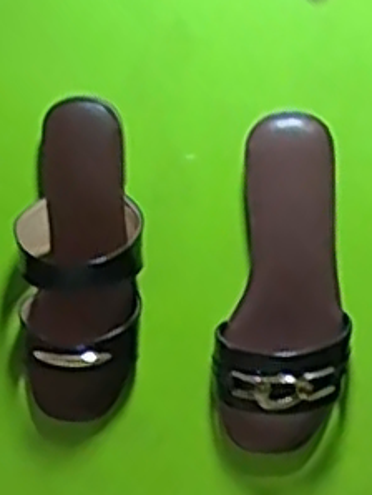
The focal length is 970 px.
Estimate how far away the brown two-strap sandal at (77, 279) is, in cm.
69.6
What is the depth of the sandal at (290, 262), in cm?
68.8
